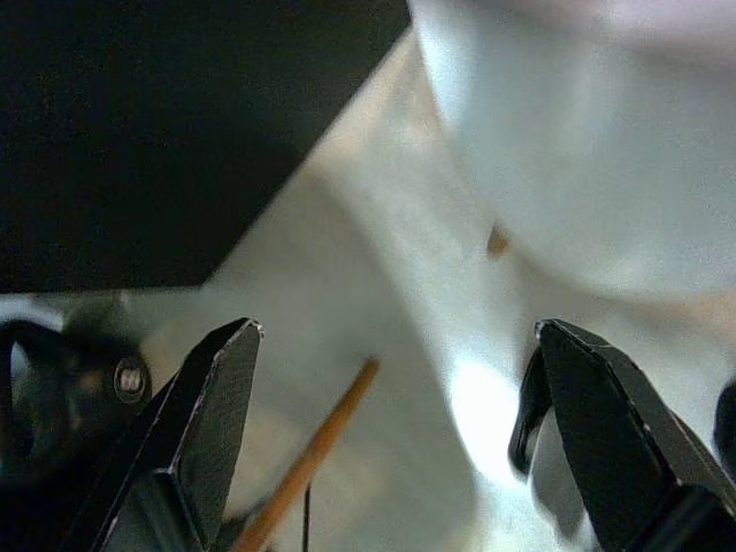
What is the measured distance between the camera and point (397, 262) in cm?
67.8

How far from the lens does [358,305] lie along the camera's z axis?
27.06 inches

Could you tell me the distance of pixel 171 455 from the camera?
0.067 metres

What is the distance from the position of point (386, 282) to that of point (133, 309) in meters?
0.479

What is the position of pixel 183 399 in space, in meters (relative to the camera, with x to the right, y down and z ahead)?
(-0.031, 0.021, 0.077)

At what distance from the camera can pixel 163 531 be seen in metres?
0.070

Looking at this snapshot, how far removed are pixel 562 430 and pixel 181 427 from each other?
0.251 ft

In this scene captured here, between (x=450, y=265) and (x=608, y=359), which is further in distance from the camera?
(x=450, y=265)

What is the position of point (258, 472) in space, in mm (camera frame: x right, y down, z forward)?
(-167, 294, 691)

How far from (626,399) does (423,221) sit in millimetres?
603

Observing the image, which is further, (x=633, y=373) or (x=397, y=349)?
(x=397, y=349)

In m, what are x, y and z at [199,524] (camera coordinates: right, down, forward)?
(-0.027, 0.040, 0.074)

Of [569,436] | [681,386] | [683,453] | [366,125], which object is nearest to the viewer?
[683,453]

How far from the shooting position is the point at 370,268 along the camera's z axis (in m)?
0.688

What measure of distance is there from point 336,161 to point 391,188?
0.097 m

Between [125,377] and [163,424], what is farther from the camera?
[125,377]

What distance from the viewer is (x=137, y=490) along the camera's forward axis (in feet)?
0.208

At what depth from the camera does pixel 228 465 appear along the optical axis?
0.291ft

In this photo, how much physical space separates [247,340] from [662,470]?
8.0cm

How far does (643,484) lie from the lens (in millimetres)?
71

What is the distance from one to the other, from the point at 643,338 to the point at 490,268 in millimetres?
208

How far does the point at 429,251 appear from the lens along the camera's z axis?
66.7 centimetres

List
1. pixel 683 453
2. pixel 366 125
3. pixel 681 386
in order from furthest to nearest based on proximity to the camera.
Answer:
pixel 366 125
pixel 681 386
pixel 683 453
